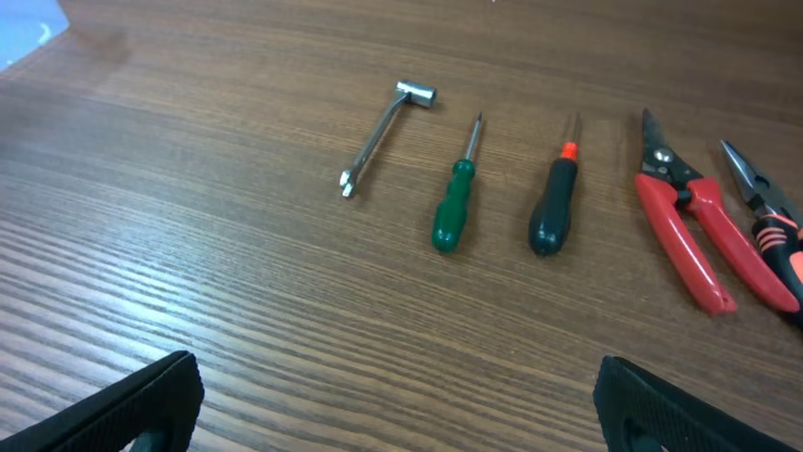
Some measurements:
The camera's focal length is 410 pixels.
Question: Suppose this photo were printed on window glass so it reads correctly from indoors. Seen from indoors, is the orange-handled pliers located at (673, 187) to the left or right of the green screwdriver located at (453, 209)?
Answer: Right

Question: If this image were projected onto a thin screen and watched from behind the screen, would the green screwdriver located at (453, 209) appear to the right or left of the orange-handled pliers located at (673, 187)?
Answer: Right

